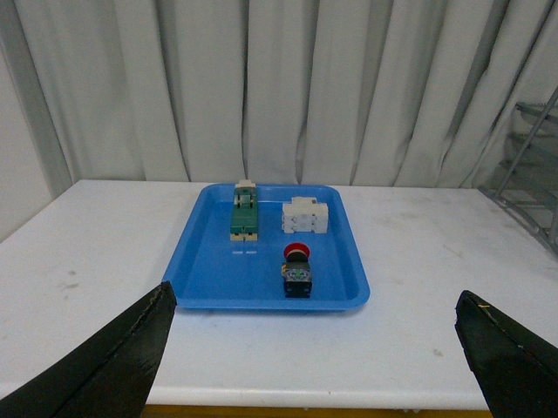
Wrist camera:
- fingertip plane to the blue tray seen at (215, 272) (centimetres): 32.0
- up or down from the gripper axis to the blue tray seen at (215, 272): down
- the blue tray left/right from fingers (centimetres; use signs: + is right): -10.0
